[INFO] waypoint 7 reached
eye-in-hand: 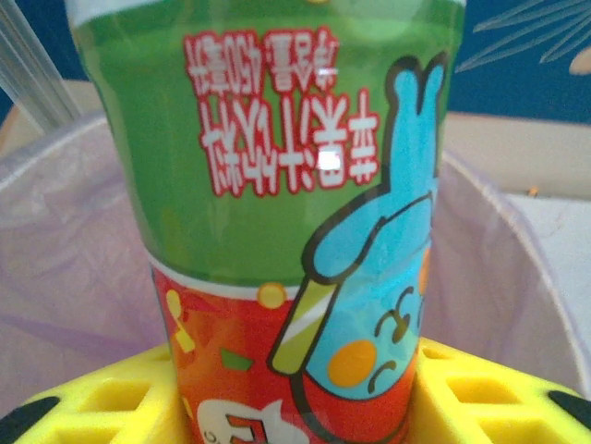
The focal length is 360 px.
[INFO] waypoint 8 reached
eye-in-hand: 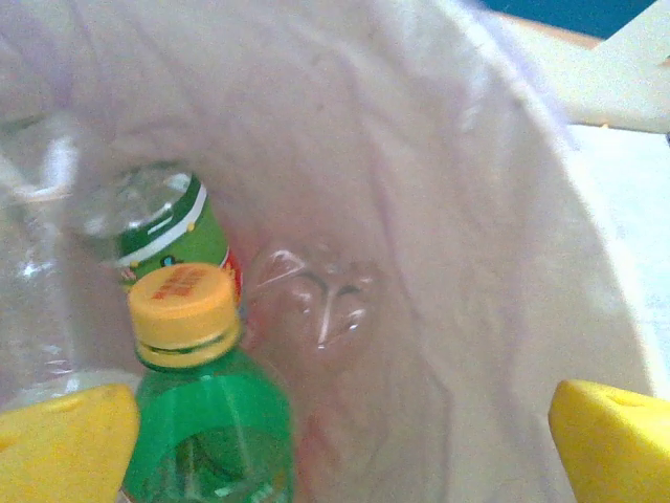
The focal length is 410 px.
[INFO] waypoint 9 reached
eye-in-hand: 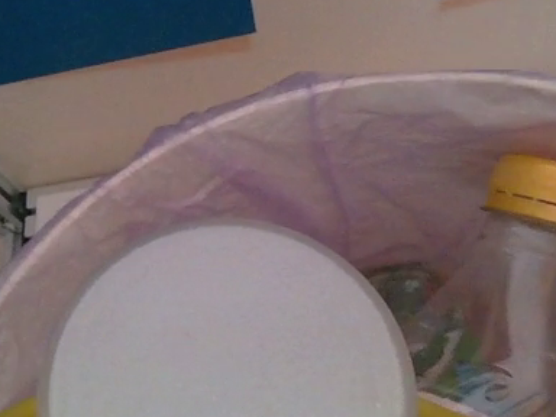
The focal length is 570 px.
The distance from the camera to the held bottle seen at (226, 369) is 6.2 cm.
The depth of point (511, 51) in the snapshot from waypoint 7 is 35.7 cm.
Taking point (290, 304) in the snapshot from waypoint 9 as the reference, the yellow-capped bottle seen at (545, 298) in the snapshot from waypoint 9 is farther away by 11.0 cm.
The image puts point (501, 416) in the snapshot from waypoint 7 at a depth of 5.7 cm.
